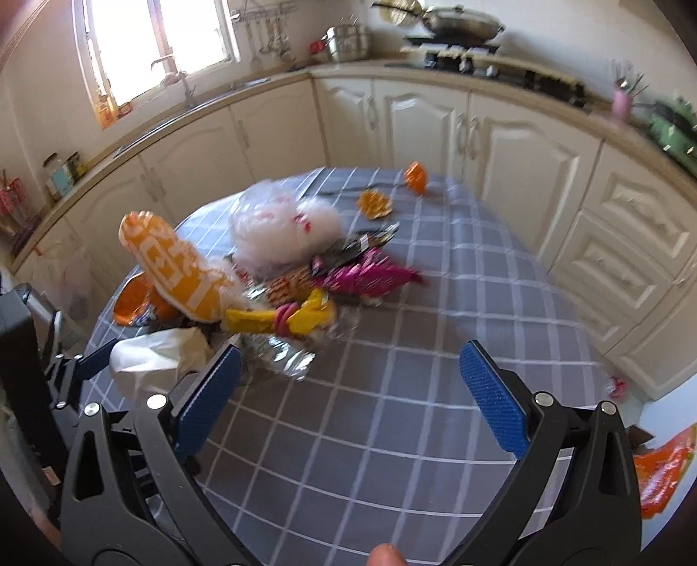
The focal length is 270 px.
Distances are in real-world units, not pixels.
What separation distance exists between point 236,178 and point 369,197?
1.034m

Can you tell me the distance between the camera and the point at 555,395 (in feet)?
0.452

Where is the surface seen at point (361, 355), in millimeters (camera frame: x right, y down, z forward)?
(8, 64, 192)

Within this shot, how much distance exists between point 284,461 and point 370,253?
6.58 inches

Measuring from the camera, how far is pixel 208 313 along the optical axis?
7.38 inches

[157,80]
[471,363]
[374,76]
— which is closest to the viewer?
[471,363]

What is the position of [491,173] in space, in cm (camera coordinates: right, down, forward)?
(44.6, -30.0, 72.8)

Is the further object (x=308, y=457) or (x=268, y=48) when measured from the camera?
(x=268, y=48)

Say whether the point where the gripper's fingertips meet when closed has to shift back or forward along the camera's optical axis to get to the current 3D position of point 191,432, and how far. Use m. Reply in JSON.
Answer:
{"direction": "back", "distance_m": 0.067}

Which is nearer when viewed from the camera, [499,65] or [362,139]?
[499,65]

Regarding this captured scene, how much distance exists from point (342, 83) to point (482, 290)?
1108 millimetres

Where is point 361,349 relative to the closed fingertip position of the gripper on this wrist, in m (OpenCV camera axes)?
(0.007, 0.024, 0.066)

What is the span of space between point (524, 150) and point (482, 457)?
2.497 feet

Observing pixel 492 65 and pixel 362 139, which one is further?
pixel 362 139

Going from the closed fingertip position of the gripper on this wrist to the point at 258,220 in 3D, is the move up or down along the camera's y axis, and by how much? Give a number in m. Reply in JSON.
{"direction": "up", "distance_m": 0.083}

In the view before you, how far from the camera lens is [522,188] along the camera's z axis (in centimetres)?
66.4

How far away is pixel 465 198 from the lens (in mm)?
303

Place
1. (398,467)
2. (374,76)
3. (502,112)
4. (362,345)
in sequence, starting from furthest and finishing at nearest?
1. (374,76)
2. (502,112)
3. (362,345)
4. (398,467)

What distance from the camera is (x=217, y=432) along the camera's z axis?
0.158 m

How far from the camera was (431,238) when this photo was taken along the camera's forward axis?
26.2 cm

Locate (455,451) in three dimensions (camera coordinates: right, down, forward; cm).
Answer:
(6.7, 11.7, 13.3)

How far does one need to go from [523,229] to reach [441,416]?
81.2cm

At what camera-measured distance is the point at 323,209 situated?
264 millimetres

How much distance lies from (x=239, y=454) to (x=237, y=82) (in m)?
1.814

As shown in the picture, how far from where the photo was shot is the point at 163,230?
17.4 centimetres

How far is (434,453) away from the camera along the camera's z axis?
5.33 inches

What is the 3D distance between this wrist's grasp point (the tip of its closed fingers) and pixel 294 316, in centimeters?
6.6
